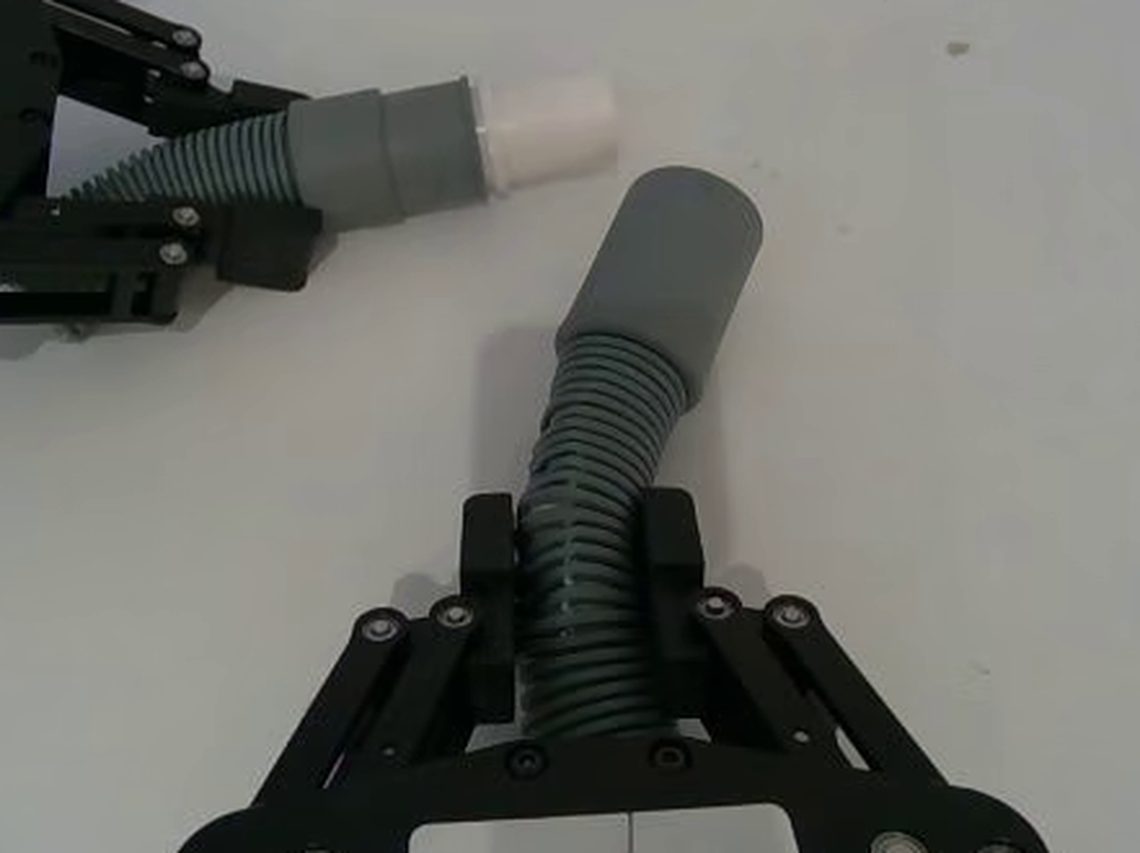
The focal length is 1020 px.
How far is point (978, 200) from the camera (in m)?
0.193
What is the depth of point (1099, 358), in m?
0.174
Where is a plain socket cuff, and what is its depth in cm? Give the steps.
Pixel: (668, 257)
Edge pixels: (602, 240), (735, 305)
Apparent span = sqrt((735 - 602)**2 + (305 - 240)**2) = 148 px
True span ~ 2.6 cm
Distance = focal length * true span / apparent span = 1020 * 2.6 / 148 = 17.9 cm
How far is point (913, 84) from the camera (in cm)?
20.7
